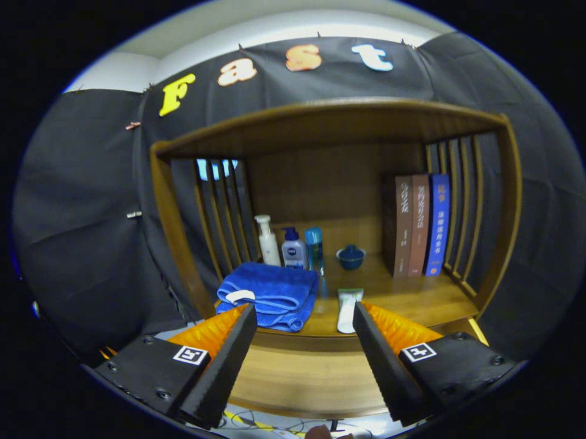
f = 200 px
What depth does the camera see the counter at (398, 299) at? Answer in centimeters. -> 33.6 centimetres
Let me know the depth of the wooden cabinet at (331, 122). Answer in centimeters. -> 26.0 centimetres
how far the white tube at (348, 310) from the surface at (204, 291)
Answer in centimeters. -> 27.9 centimetres
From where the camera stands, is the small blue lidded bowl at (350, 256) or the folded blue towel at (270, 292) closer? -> the folded blue towel
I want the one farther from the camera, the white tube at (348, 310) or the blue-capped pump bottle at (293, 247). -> the blue-capped pump bottle
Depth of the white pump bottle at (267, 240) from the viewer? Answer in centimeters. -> 49.6 centimetres
